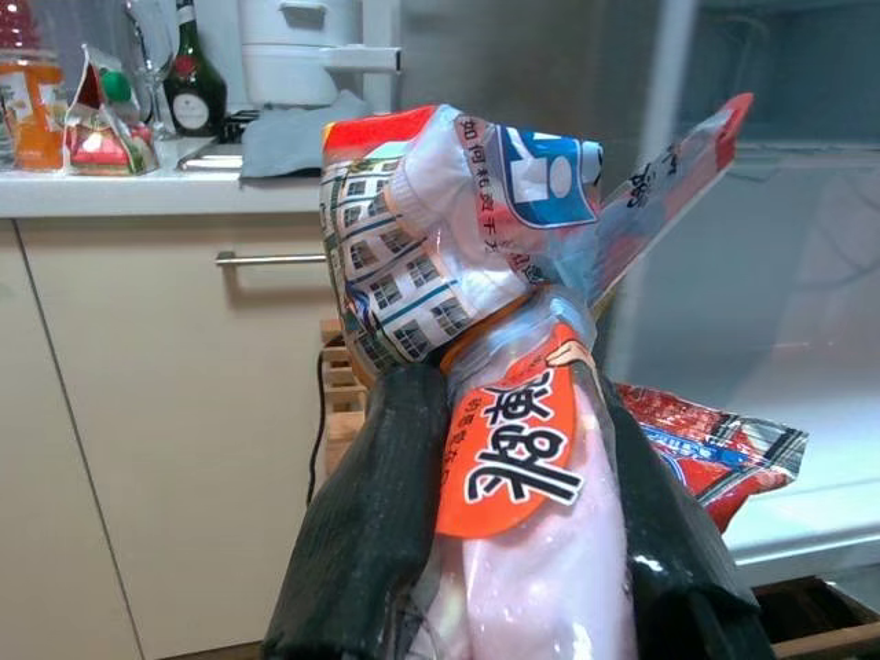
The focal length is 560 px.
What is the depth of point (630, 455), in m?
0.07
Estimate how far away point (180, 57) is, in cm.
89.9
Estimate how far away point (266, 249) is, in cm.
61.1
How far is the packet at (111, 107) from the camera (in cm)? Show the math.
Real size: about 12.0 cm
Edge pixels: (111, 57), (111, 175)
Size in pixels = 175 - 57 = 118 px
Depth = focal length * real size / size in pixels = 560 * 12.0 / 118 = 56.9 cm
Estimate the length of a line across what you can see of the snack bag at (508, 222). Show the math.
Real size: about 6.7 cm
Edge pixels: (328, 256), (708, 186)
Size in pixels = sqrt((708 - 328)^2 + (256 - 186)^2) = 386 px
